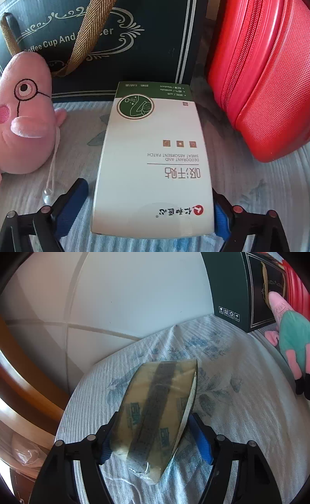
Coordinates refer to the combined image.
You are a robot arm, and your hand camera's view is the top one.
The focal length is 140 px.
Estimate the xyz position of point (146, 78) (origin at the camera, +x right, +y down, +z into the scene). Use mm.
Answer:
(-8, -51, 145)

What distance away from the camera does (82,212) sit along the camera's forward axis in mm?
88

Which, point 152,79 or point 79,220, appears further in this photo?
point 152,79

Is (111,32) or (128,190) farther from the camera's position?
(111,32)

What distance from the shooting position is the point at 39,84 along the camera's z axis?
93 millimetres

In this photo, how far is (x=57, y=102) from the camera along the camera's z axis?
0.16 m

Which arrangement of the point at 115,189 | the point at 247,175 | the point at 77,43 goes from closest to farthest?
the point at 115,189
the point at 77,43
the point at 247,175

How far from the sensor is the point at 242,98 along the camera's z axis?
0.346 feet

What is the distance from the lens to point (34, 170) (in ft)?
0.32

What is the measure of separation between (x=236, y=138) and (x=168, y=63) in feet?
0.39

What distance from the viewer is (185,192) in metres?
0.08

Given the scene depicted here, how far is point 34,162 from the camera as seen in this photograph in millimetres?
90

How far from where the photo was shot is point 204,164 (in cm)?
9.1

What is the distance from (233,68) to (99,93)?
148mm

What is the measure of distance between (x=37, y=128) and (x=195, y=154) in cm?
11.2

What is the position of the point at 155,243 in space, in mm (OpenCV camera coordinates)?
(3, 89, 80)

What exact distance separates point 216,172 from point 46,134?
0.502ft

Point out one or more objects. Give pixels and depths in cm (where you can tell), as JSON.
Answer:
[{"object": "red hard-shell case", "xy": [270, 64]}, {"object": "pink plush pig", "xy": [19, 123]}, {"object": "dark gift bag", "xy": [99, 34], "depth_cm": 9.6}]
